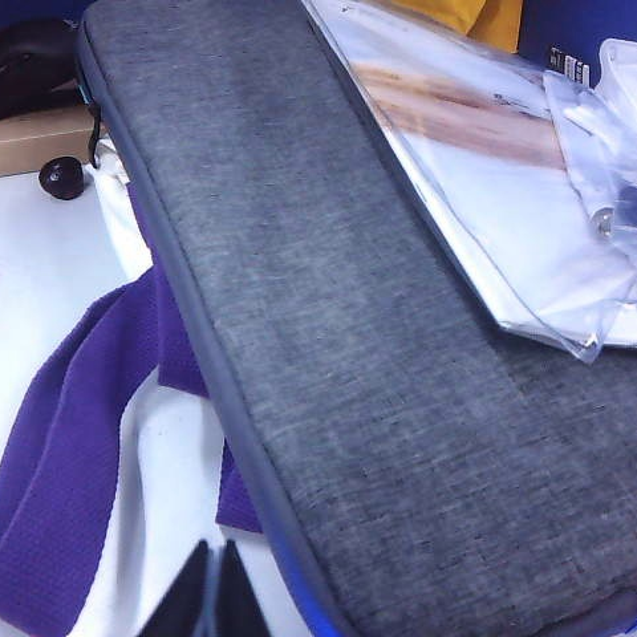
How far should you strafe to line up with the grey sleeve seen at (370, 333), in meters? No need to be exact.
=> right: 0.04
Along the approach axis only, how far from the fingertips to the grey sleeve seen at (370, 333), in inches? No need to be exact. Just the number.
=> 4
